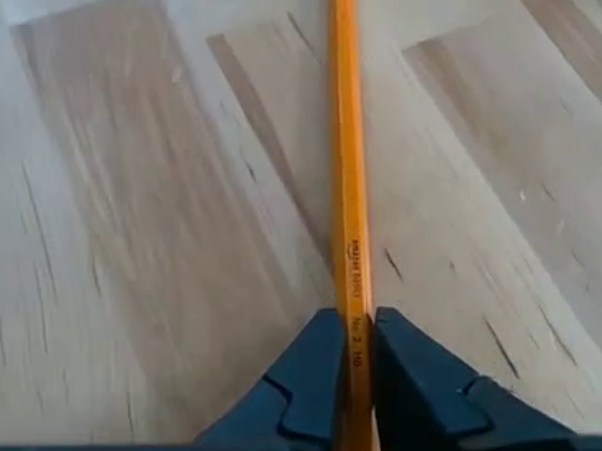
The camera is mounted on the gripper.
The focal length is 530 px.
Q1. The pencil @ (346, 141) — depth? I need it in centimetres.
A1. Somewhere near 12.5 centimetres.

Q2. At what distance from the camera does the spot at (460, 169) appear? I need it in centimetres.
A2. Somewhere near 13.3 centimetres.

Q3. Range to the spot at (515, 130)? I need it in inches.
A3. Maybe 5.5 inches.

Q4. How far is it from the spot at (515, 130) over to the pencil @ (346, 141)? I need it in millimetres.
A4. Roughly 48 millimetres in a straight line.

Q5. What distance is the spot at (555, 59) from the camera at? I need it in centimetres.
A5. 15.0 centimetres or so.

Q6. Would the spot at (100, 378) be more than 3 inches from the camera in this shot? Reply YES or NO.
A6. YES.

